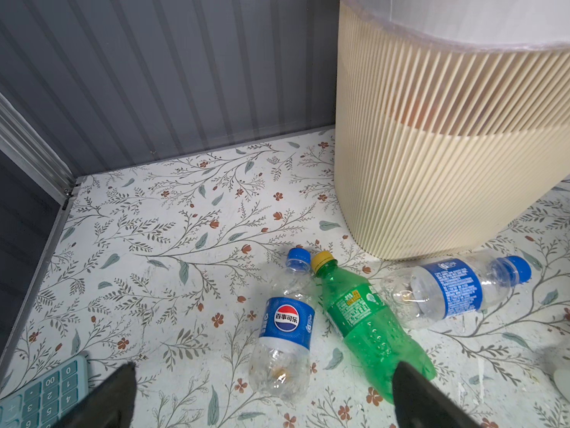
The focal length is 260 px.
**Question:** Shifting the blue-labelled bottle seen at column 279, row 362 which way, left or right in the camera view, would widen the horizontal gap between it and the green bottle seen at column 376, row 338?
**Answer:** left

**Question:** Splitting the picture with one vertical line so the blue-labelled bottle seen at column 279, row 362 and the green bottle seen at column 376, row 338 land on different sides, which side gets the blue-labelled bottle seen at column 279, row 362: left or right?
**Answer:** left

